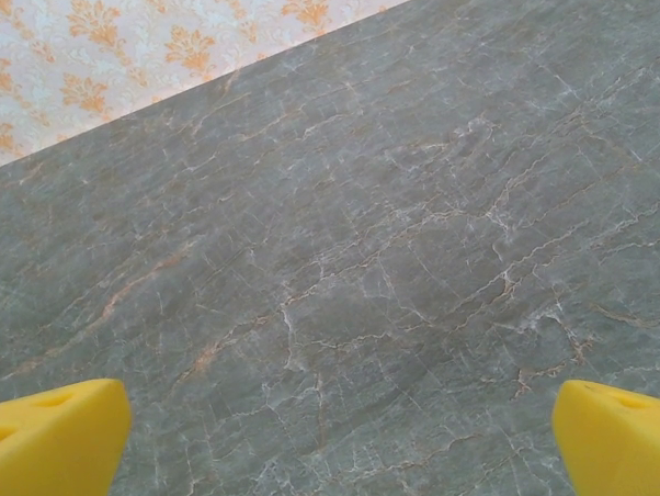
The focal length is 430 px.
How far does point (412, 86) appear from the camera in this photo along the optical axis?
361mm

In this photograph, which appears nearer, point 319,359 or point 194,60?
point 319,359

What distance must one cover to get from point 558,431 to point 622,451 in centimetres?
2.1

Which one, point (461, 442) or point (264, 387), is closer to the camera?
point (461, 442)

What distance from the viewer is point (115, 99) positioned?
51.3 cm

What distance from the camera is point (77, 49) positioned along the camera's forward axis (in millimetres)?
462

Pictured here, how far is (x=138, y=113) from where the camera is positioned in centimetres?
50.9

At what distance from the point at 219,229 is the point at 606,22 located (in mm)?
346

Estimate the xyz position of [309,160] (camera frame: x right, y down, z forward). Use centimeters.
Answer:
(-1.7, -7.2, 35.5)

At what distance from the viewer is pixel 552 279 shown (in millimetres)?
232

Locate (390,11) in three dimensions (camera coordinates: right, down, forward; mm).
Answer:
(64, -248, 440)

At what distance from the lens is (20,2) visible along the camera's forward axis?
0.424 metres

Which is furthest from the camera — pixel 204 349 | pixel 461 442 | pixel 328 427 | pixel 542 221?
pixel 204 349

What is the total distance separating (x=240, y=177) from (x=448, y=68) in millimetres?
202

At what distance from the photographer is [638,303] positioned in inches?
8.28

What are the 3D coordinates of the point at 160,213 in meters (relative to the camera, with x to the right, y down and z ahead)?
(-0.152, -0.031, 0.386)

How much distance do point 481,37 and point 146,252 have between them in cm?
34.4

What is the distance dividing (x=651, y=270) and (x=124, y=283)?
361 millimetres

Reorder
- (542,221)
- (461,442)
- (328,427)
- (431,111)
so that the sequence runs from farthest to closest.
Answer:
(431,111), (542,221), (328,427), (461,442)

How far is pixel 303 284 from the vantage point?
0.949 feet

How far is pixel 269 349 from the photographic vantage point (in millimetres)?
271

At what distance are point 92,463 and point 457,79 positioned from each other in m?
0.352

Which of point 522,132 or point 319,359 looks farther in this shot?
point 522,132
